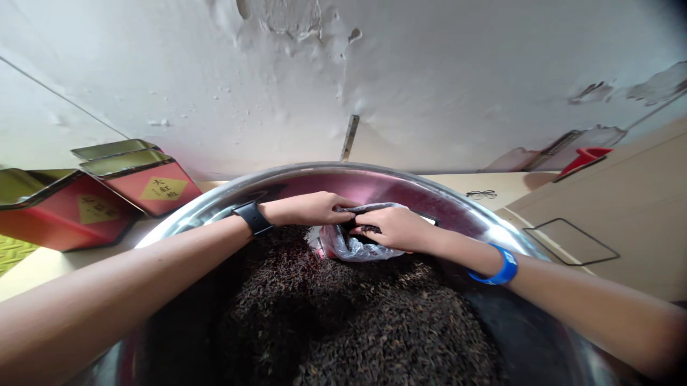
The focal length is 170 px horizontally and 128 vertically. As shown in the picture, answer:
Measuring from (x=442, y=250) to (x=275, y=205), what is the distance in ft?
0.742

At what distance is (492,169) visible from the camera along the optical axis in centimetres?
94.6

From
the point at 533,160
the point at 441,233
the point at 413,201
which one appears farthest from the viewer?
the point at 533,160

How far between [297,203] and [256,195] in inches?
7.66

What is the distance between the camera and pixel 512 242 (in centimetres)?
28.9

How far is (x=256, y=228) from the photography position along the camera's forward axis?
0.635ft

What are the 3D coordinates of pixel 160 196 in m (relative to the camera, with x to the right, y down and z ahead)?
(-0.432, 0.014, 0.414)

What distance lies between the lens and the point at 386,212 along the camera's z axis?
244 millimetres

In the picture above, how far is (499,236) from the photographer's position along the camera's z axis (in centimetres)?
30.3

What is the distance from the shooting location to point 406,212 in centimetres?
25.1

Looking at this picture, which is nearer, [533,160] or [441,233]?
[441,233]

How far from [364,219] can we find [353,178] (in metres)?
0.234

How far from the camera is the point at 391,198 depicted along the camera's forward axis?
485mm

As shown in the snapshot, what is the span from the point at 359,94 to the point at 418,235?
521 mm

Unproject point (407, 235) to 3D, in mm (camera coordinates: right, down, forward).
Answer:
(94, 75, 221)

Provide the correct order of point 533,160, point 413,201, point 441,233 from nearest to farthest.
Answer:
point 441,233 < point 413,201 < point 533,160

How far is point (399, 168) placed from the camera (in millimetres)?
780

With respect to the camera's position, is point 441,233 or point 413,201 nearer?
point 441,233

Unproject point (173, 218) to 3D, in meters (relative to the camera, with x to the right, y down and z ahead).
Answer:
(-0.242, 0.050, 0.249)

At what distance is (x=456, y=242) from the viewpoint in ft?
0.712

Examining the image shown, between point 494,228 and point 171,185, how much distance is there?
0.720m

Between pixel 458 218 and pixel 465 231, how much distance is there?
0.037 m
